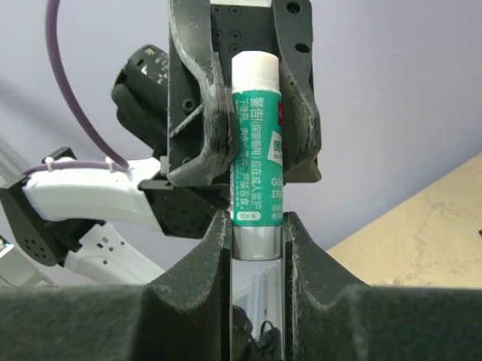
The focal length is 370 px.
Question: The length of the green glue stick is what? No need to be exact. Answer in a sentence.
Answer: In real life, the green glue stick is about 7 cm long.

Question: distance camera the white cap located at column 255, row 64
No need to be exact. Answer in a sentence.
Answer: Measured from the camera, the white cap located at column 255, row 64 is 13 cm away.

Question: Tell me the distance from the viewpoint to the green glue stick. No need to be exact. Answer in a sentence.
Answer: Measured from the camera, the green glue stick is 12 cm away.

